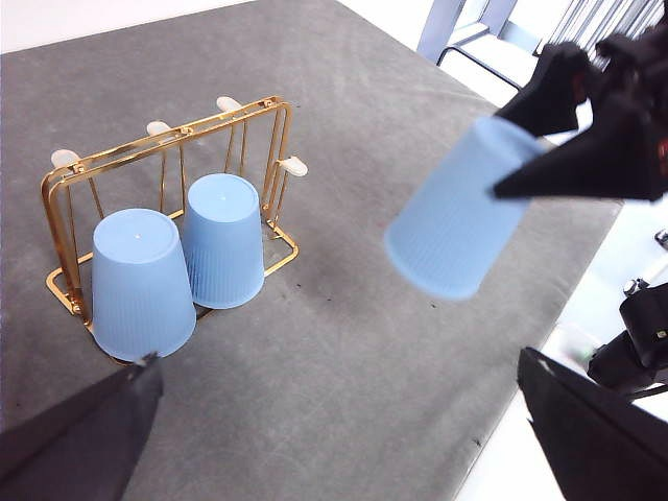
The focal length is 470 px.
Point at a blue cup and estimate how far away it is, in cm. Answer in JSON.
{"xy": [221, 224], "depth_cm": 37.7}
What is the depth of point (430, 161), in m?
0.766
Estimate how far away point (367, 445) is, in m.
0.444
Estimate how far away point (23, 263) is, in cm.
46.8
